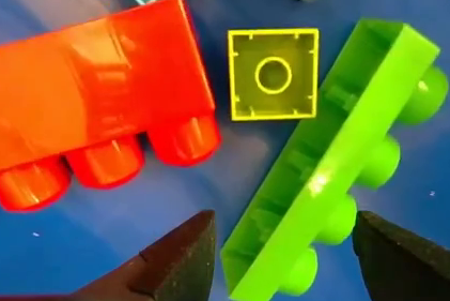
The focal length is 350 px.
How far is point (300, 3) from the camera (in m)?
0.143
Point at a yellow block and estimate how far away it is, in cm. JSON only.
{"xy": [274, 74], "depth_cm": 13.6}
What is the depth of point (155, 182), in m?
0.163
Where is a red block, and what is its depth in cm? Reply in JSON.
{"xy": [67, 99], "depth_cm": 12.0}
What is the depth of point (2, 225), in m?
0.161
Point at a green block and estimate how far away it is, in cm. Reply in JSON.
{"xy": [335, 153], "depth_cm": 13.5}
